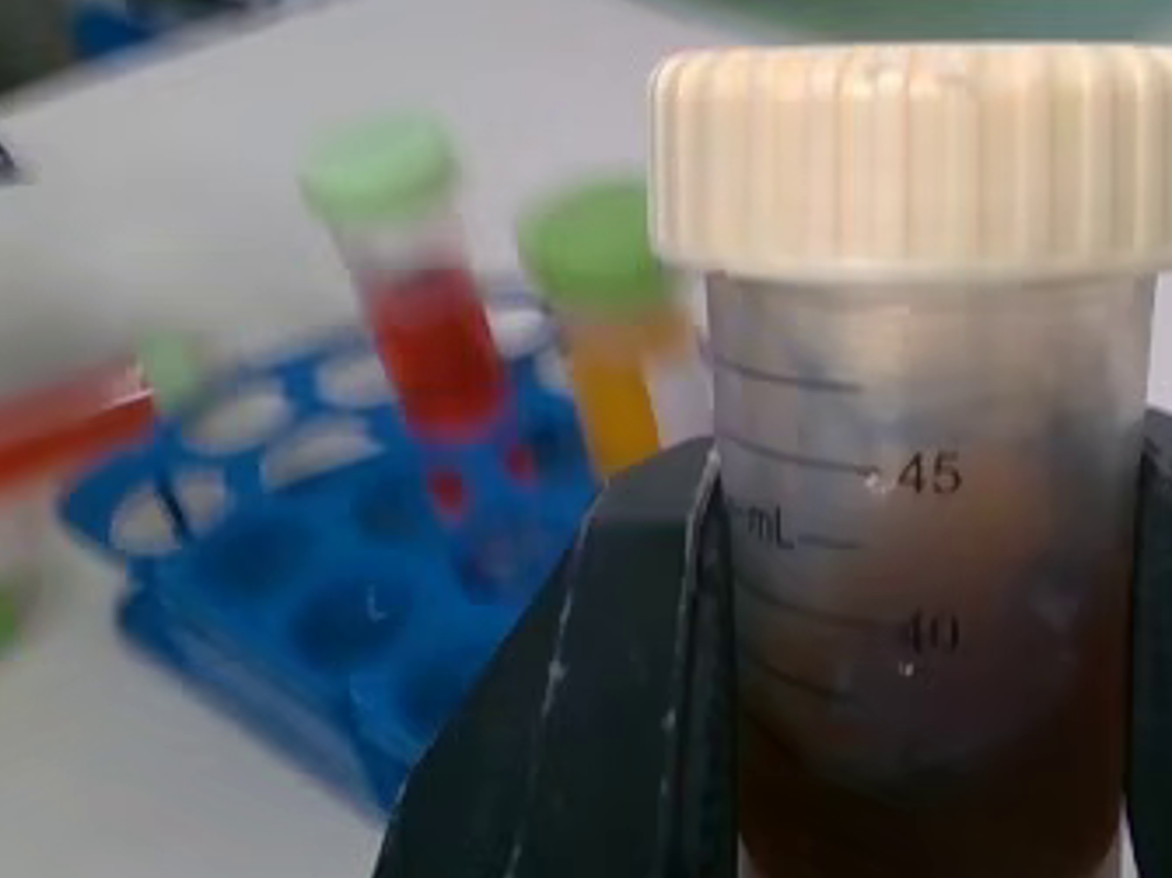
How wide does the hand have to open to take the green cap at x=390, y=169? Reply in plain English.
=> Maybe 3.3 cm.
